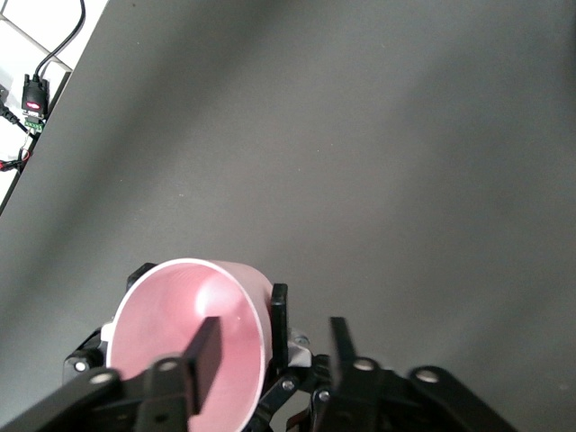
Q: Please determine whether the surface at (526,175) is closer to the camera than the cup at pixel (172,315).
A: No
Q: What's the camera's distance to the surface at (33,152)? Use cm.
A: 59.3
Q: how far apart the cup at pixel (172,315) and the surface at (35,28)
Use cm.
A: 55.9
